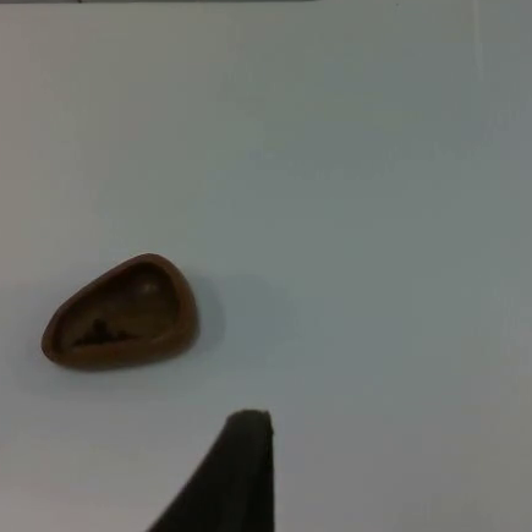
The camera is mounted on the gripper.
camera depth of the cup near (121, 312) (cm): 47.7
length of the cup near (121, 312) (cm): 9.3
